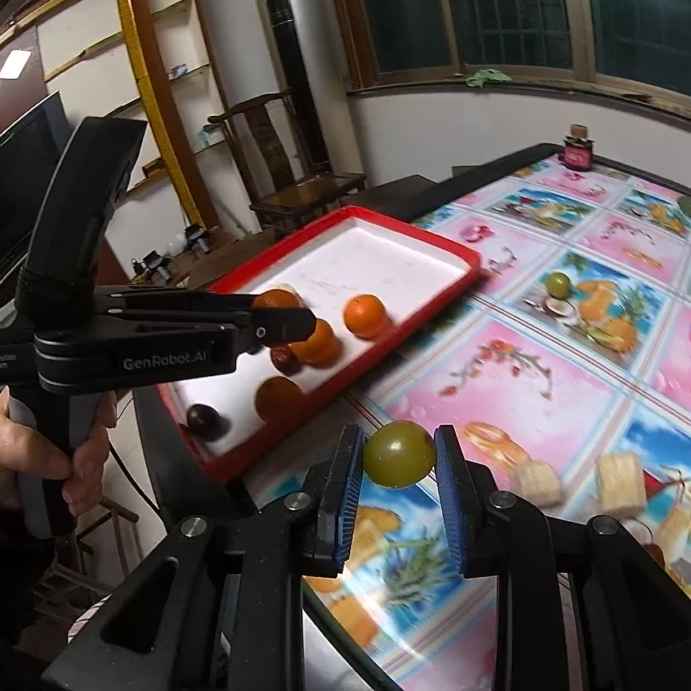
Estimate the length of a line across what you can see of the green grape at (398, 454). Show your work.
True span ≈ 2.3 cm
Opposite edges: (381, 428), (416, 482)
Span in the image = √((416 − 381)² + (482 − 428)²) = 64 px
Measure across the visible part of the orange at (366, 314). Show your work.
True span ≈ 3.5 cm
Opposite edges: (350, 331), (380, 300)
Span in the image = √((380 − 350)² + (331 − 300)²) = 43 px
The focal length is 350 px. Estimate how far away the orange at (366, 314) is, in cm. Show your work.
Distance from the camera = focal length × true span ÷ span in the image = 350 × 3.5 ÷ 43 = 28.5 cm
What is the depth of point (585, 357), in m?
0.250
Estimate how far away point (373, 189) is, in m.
1.343
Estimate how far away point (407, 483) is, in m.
0.114
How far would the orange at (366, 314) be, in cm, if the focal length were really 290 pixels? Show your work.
Distance from the camera = focal length × true span ÷ span in the image = 290 × 3.5 ÷ 43 = 23.6 cm
